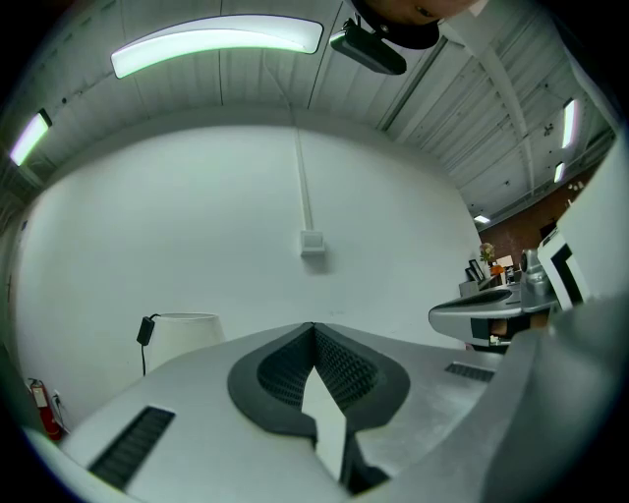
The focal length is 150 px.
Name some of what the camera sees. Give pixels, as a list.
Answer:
- white lampshade (182, 334)

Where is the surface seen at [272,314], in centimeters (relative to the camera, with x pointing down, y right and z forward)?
(20.7, -13.5, 44.9)

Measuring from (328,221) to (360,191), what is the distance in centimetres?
29.0

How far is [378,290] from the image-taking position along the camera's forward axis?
577 mm

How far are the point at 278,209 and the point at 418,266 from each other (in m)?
0.74

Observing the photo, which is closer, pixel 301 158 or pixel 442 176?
pixel 301 158

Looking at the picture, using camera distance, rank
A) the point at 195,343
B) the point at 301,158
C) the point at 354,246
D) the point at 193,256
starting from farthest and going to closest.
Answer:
the point at 301,158
the point at 354,246
the point at 193,256
the point at 195,343

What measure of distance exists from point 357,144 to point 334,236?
807 millimetres

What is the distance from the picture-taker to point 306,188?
0.64m

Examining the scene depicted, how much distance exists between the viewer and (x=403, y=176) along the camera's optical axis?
944mm

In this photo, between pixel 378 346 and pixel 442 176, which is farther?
pixel 442 176

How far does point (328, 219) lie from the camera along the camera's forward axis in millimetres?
618

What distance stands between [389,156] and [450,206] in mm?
759

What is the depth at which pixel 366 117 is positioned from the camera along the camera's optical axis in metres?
1.12

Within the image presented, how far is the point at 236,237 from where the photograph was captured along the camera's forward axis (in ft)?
1.63

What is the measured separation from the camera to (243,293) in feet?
1.46

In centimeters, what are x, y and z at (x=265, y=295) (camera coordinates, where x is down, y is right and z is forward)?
(14.5, -15.9, 46.3)

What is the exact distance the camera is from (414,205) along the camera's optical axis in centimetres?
84.9
